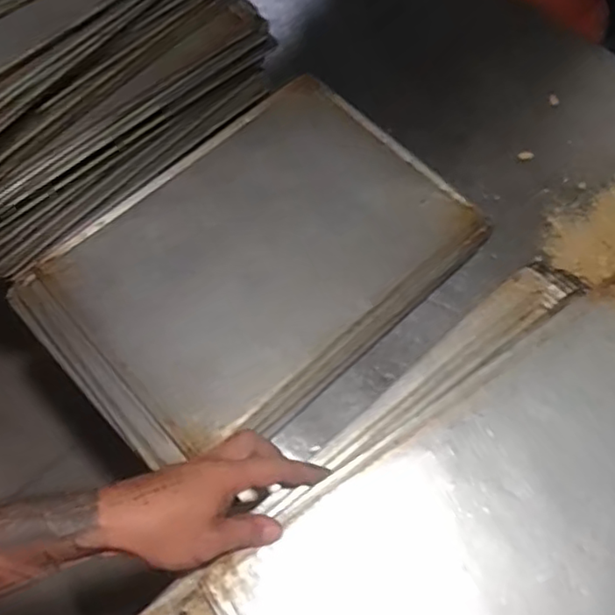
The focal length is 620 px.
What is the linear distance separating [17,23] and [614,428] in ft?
2.196

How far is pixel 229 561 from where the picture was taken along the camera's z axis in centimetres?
47.9

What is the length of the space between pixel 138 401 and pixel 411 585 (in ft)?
1.177

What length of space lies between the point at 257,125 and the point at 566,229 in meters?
0.425

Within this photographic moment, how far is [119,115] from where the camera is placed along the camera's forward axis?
2.440ft

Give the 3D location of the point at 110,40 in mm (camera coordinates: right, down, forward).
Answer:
(-213, -289, 676)

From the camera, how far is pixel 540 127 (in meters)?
0.889

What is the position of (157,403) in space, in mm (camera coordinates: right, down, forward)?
(-165, 105, 684)

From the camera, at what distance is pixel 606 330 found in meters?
0.547

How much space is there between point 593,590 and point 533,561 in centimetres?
4.4

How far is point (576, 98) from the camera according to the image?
0.892 m

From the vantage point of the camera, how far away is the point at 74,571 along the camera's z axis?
1323 mm

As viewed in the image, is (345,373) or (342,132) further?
(342,132)

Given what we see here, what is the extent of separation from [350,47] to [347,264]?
1.550ft

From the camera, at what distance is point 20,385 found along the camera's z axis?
1.702 metres

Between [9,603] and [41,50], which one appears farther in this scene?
[9,603]

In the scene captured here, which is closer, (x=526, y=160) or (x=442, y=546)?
(x=442, y=546)

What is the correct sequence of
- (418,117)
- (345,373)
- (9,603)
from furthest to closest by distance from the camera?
(9,603)
(418,117)
(345,373)

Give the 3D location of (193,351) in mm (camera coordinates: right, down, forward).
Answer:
(-129, 50, 702)

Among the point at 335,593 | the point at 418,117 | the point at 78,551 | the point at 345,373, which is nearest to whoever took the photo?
the point at 78,551

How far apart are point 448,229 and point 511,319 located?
217 mm

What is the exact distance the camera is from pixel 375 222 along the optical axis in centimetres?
76.9

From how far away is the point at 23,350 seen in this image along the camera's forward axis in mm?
1726
